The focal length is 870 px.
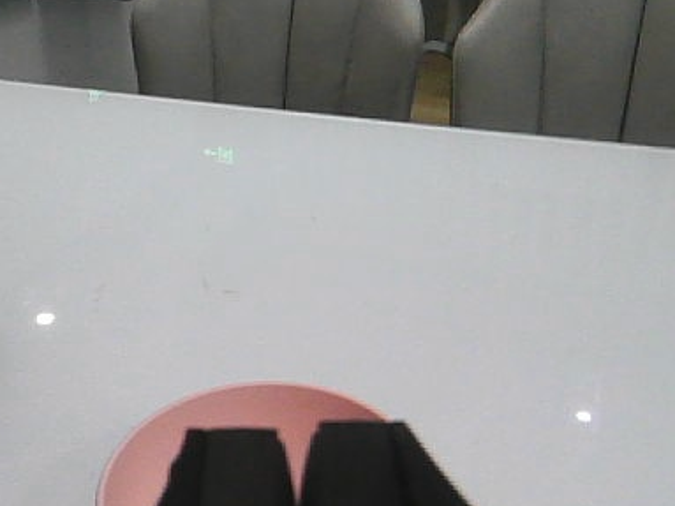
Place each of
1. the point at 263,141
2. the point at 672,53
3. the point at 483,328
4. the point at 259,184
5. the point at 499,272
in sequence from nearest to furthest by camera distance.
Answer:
the point at 483,328 < the point at 499,272 < the point at 259,184 < the point at 263,141 < the point at 672,53

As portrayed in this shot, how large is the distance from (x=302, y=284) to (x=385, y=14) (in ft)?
2.505

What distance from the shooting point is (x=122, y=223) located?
0.695m

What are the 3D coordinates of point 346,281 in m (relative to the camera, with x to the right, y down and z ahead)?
(0.006, 0.020, 0.618)

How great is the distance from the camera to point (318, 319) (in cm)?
57.1

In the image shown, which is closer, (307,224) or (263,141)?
(307,224)

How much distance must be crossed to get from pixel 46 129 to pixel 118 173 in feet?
0.520

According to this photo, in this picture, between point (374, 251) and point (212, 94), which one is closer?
point (374, 251)

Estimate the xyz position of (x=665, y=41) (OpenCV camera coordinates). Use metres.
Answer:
(0.439, -0.285, 1.212)

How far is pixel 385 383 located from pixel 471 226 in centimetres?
23.3

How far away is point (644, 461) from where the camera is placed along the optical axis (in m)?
0.459

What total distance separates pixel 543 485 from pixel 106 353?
0.868 ft

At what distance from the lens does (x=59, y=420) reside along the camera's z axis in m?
0.469

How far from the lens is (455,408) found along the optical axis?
493 millimetres

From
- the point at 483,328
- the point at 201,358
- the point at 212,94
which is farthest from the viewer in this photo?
the point at 212,94

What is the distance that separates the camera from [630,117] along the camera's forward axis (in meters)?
1.256

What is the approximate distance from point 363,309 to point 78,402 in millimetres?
199

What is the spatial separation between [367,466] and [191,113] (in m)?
0.888

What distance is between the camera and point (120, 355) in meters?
0.526

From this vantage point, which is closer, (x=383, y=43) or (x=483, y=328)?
(x=483, y=328)

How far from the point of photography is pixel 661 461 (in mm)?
460

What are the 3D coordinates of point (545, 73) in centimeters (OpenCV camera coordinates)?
(29.1, -25.3, 125.1)

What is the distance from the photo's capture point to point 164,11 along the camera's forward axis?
1.351 meters
